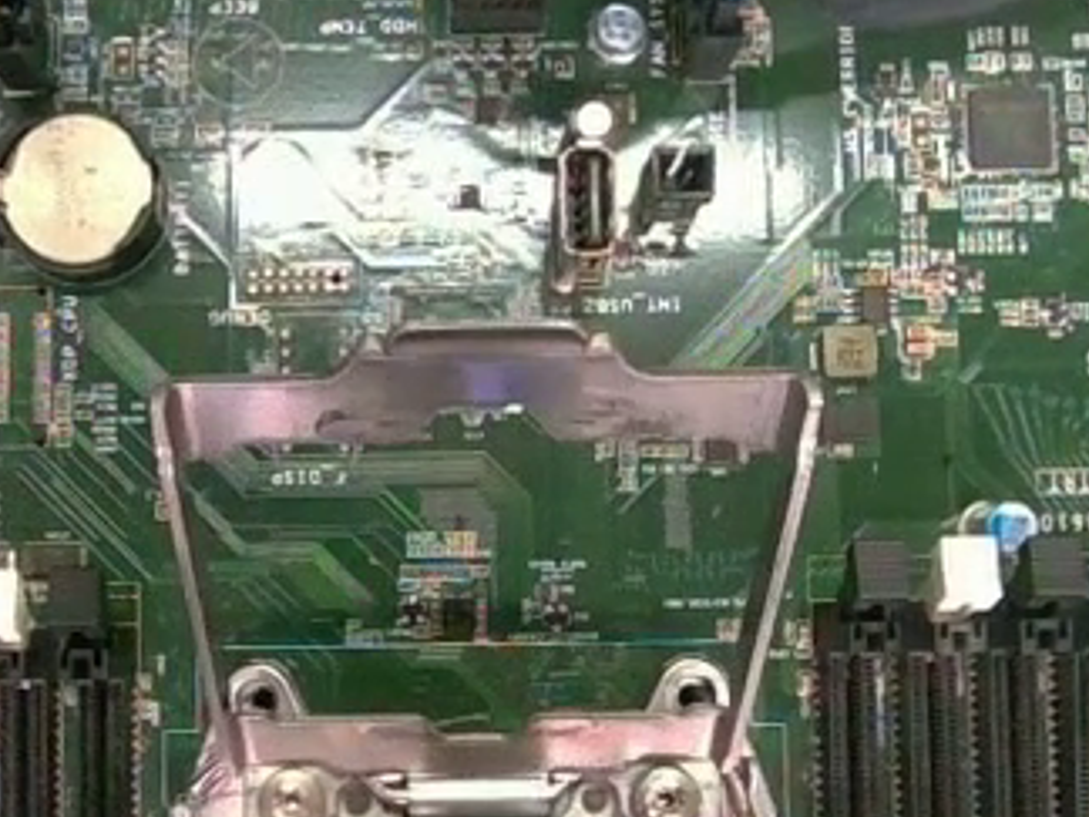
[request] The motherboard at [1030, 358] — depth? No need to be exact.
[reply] About 17 cm from the camera.
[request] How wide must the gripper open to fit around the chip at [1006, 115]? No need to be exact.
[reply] 1 cm
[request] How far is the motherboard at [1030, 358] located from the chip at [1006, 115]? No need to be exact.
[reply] Estimated: 3 cm.
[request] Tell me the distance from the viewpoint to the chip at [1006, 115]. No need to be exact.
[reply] Around 18 cm.
